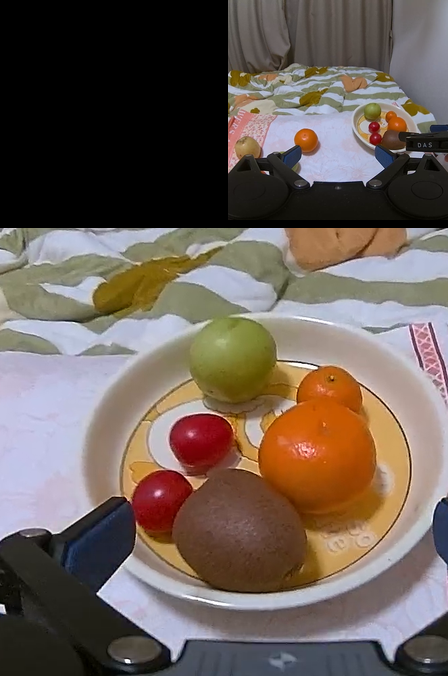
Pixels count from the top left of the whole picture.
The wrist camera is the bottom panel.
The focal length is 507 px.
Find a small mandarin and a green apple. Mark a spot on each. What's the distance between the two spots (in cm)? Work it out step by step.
Small mandarin: pixel (330, 388), depth ~ 27.7 cm
Green apple: pixel (233, 358), depth ~ 28.7 cm
Difference across the image ~ 5.6 cm
Depth difference = 28.7 - 27.7 = 1.0 cm
Distance = sqrt(difference across the image**2 + depth difference**2) = sqrt(5.6**2 + 1.0**2) = 5.7 cm
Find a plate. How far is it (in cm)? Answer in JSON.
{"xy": [430, 442], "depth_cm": 25.9}
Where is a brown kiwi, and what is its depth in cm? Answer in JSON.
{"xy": [240, 530], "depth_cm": 20.5}
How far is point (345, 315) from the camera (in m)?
0.713
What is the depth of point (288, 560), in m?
0.201
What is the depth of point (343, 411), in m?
0.245
